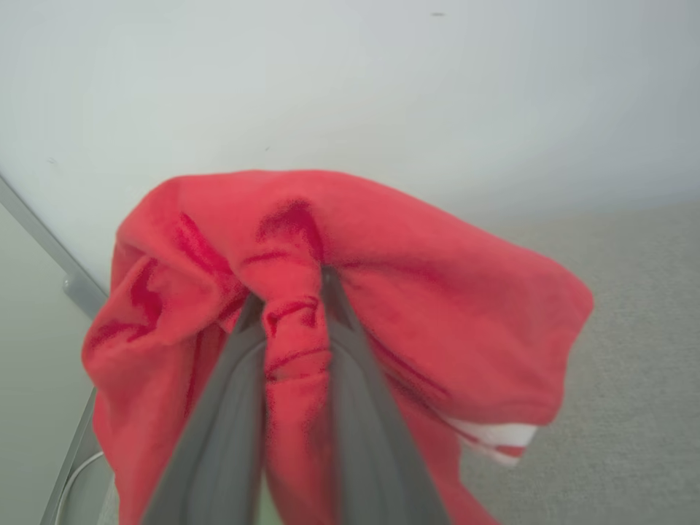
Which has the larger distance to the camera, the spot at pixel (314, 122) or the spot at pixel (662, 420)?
The spot at pixel (314, 122).

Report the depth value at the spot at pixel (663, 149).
Around 44.0 cm.

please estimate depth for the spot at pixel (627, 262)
Around 33.8 cm.

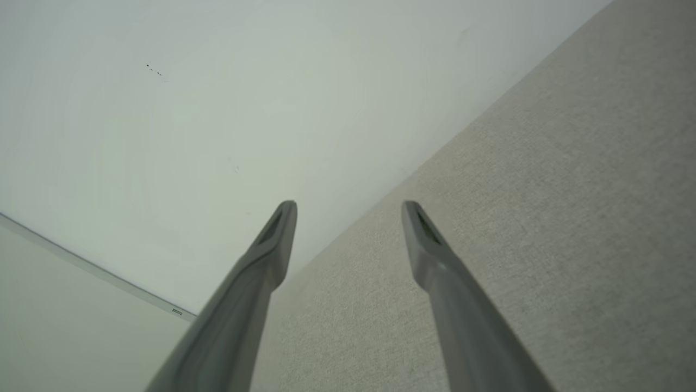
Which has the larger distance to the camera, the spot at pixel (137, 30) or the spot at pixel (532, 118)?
The spot at pixel (137, 30).

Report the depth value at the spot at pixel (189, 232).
Around 80.0 cm.

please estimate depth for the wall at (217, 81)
Around 56.4 cm.

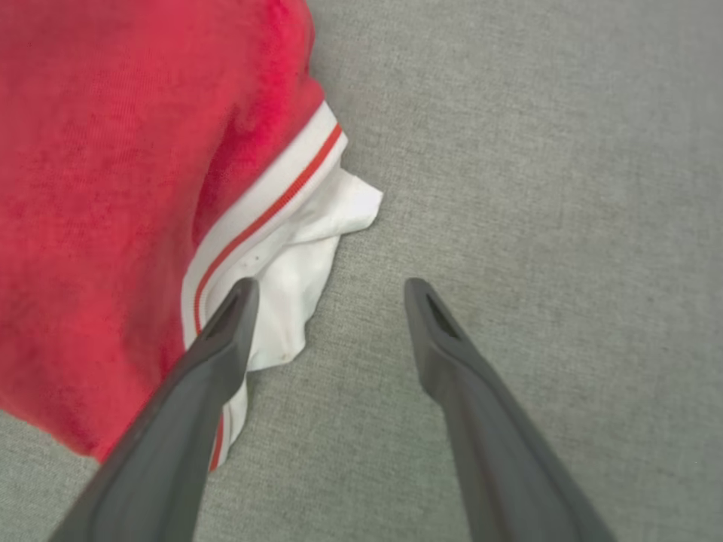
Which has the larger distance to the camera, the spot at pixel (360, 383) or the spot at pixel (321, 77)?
The spot at pixel (321, 77).

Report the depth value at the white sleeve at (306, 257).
Around 14.9 cm.

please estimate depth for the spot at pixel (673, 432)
Around 15.9 cm.

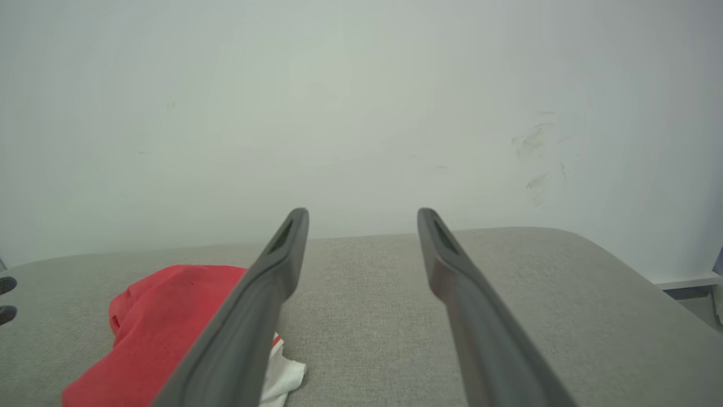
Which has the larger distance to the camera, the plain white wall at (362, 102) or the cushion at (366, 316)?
The plain white wall.

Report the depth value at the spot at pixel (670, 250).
Around 63.6 cm.

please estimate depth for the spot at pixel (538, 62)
Around 51.3 cm.

